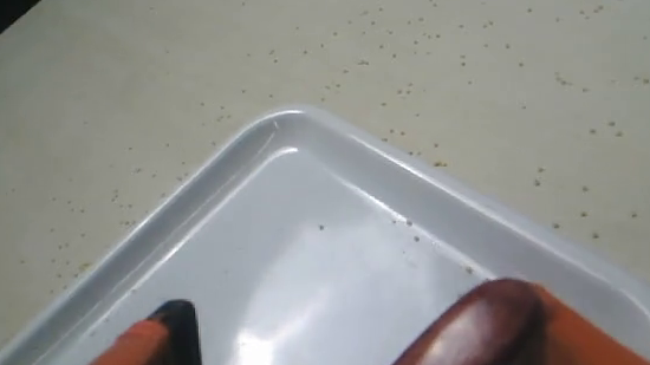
The side offset from the fingertips to the tray seen at x=316, y=245 works out to 11 millimetres left.
The tray seen at x=316, y=245 lies at roughly 205 millimetres from the camera.
